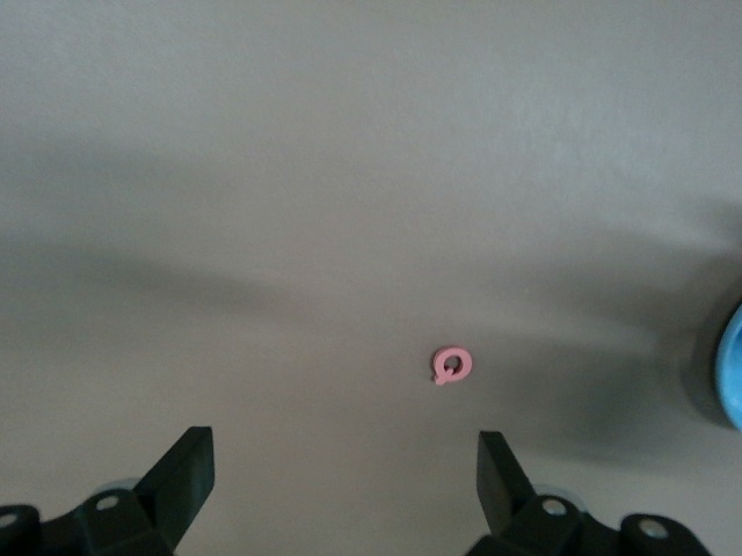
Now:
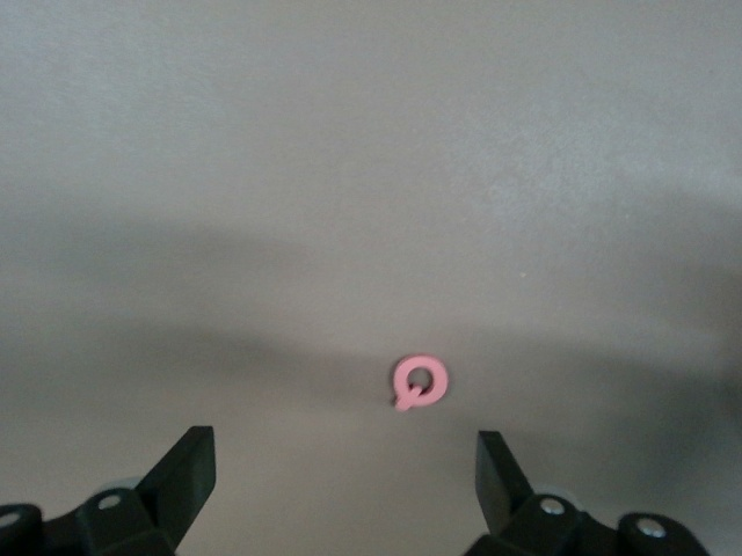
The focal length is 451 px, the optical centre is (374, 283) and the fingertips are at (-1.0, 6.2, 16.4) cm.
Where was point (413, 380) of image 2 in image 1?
[447, 363]
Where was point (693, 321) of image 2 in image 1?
[641, 322]
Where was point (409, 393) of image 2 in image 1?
[445, 372]
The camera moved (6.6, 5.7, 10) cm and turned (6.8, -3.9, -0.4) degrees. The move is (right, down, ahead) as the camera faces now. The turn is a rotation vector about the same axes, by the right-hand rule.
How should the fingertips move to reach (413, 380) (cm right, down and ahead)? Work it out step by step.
Same point in image 1: (447, 363)
Lens distortion: small
Without the rotation = (447, 363) rotated by (-6.8, 3.9, 0.4) degrees = (481, 422)
Parallax in x = 481 - 413 = 68 px
Pixels from centre = 481 - 374 = 107 px
Depth = (focal length * move right - pixels from centre * move ahead) / parallax = (451 * 6.6 - 107 * 10) / 68 = (2976.6 - 1070) / 68 = 1906.6 / 68 = 28.0 cm
Right of the camera = (x - centre x) * depth / focal length = (413 - 374) * 28.0 / 451 = 2.4 cm
Down from the camera = (y - centre y) * depth / focal length = (380 - 283) * 28.0 / 451 = 6.0 cm
From the fingertips = (right, down, depth) - fingertips = (2.4, 6.0, 28.0) - (-1.0, 6.2, 16.4) = (3.4, -0.2, 11.6) cm
Between the fingers? no
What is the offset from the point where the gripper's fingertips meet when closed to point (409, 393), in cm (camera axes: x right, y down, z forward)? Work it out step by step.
Same point in image 1: (445, 372)
Lens distortion: small
Without the rotation = (445, 372) rotated by (-6.8, 3.9, 0.4) degrees = (479, 431)
Parallax in x = 479 - 409 = 70 px
Pixels from centre = 479 - 374 = 105 px
Depth = (focal length * move right - pixels from centre * move ahead) / parallax = (451 * 6.6 - 105 * 10) / 70 = (2976.6 - 1050) / 70 = 1926.6 / 70 = 27.5 cm
Right of the camera = (x - centre x) * depth / focal length = (409 - 374) * 27.5 / 451 = 2.1 cm
Down from the camera = (y - centre y) * depth / focal length = (393 - 283) * 27.5 / 451 = 6.7 cm
From the fingertips = (right, down, depth) - fingertips = (2.1, 6.7, 27.5) - (-1.0, 6.2, 16.4) = (3.1, 0.5, 11.1) cm
Between the fingers? no
